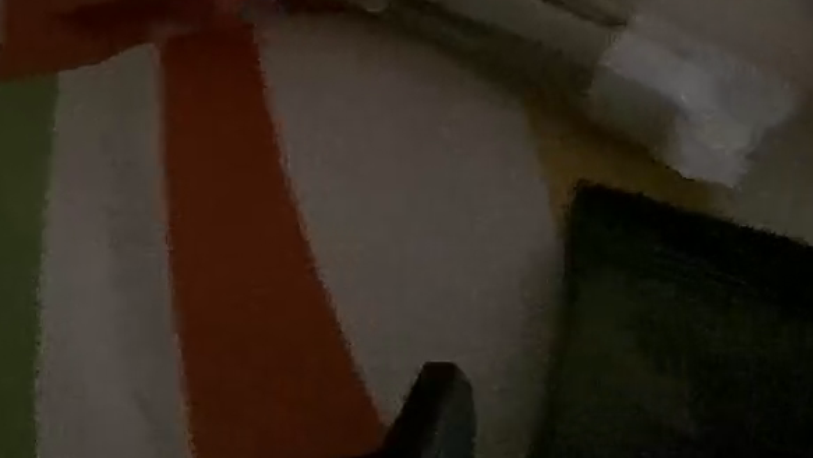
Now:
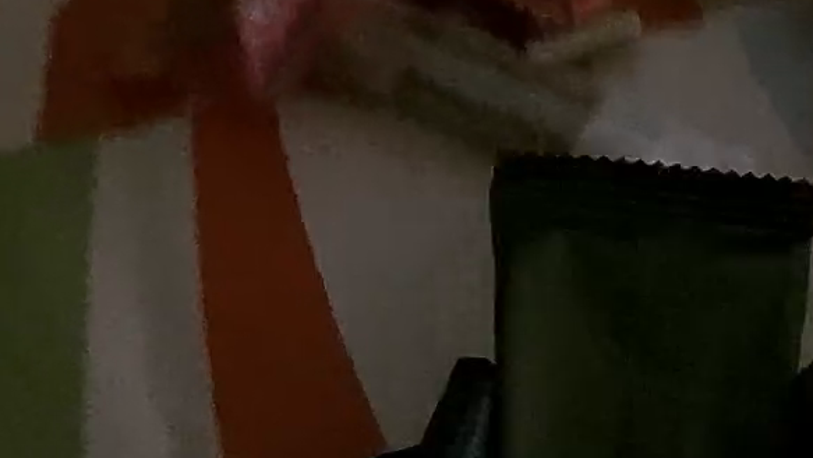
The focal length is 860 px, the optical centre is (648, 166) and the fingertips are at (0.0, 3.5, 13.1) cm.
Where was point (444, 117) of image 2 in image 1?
[444, 38]
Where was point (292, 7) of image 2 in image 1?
out of view
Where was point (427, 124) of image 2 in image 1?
[425, 44]
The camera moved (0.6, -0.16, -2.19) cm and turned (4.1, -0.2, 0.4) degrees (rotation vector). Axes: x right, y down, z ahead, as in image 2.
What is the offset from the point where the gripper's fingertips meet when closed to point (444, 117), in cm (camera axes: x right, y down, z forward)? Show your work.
In image 1: (444, 38)
Lens distortion: too large to triangulate
Estimated depth ≈ 19.2 cm
Right of the camera = (x - centre x) · depth / focal length = (444 - 648) · 19.2 / 860 = -4.6 cm
Down from the camera = (y - centre y) · depth / focal length = (117 - 166) · 19.2 / 860 = -1.1 cm
Offset = (right, down, depth) - fingertips = (-4.6, -1.1, 19.2) - (0.0, 3.5, 13.1) = (-4.6, -4.6, 6.1) cm
Between the fingers? no
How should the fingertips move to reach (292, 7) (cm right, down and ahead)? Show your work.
In image 1: out of view, so can't triangulate
Estimated depth ≈ 17.2 cm
Right of the camera ≈ -7.7 cm
Down from the camera ≈ -3.4 cm
Offset = (right, down, depth) - fingertips = (-7.7, -3.4, 17.2) - (0.0, 3.5, 13.1) = (-7.7, -6.9, 4.1) cm
Between the fingers? no
